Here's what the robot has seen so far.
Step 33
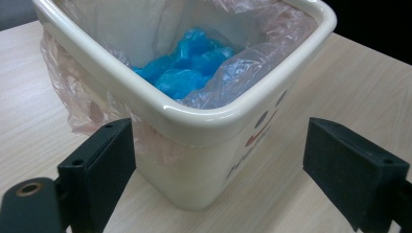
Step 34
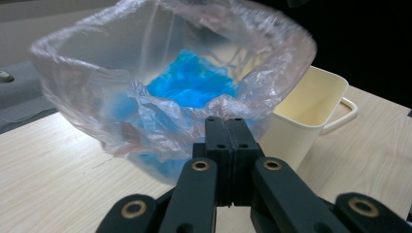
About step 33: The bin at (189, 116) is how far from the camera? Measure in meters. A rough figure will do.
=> 0.10 meters
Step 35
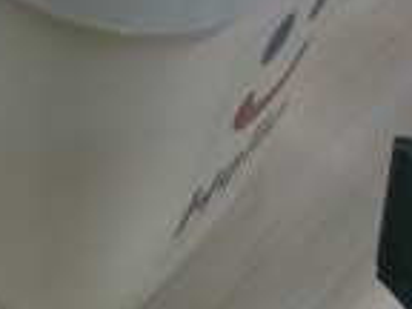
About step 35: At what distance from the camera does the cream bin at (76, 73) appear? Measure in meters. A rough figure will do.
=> 0.11 meters
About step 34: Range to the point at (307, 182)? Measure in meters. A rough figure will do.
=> 0.35 meters
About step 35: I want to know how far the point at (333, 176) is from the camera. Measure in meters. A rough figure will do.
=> 0.28 meters
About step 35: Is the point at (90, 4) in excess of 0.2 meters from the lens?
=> no
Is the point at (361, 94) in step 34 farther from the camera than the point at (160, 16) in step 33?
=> yes
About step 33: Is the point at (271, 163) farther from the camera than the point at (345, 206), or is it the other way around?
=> the point at (271, 163)
